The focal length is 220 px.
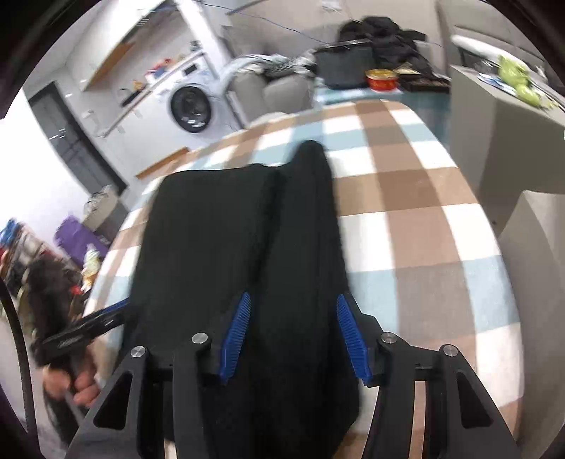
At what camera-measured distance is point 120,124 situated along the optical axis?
1.908m

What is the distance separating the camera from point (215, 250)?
210mm

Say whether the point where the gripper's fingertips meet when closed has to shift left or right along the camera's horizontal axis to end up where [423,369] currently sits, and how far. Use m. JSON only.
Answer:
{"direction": "right", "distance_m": 0.049}

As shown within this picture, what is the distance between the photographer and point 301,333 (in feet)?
0.457

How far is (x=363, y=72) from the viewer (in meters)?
0.667

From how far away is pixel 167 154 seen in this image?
229.6cm

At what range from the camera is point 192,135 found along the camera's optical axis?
2.039 m

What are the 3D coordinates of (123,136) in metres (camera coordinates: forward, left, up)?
(2.047, 2.286, 1.458)

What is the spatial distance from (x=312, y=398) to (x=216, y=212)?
21.1 centimetres

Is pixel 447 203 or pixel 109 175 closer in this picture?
pixel 447 203

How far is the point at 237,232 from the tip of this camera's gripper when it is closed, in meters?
0.108

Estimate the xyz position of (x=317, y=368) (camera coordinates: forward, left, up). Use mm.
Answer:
(124, -18, -83)

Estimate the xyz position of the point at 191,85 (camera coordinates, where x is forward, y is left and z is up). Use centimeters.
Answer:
(146.1, 90.8, 144.8)

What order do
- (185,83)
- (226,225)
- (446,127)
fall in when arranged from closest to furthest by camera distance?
(226,225) → (446,127) → (185,83)

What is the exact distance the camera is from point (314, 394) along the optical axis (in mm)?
115

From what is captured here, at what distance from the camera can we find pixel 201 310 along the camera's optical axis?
18.0 cm

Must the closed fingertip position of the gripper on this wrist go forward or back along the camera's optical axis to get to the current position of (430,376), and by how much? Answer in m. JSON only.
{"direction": "back", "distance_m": 0.071}

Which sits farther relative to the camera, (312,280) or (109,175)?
(109,175)

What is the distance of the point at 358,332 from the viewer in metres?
0.083

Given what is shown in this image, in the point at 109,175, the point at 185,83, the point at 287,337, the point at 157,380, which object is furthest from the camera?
the point at 109,175

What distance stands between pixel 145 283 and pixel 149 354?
19.3cm

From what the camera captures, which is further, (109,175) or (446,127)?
(109,175)

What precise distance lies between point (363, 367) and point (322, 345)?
6.8 centimetres

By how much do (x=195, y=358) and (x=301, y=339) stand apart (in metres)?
0.088

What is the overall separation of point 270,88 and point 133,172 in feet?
8.321

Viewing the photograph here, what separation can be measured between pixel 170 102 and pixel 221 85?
803mm

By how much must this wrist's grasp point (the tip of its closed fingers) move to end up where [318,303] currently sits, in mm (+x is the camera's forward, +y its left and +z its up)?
(20, -20, -7)
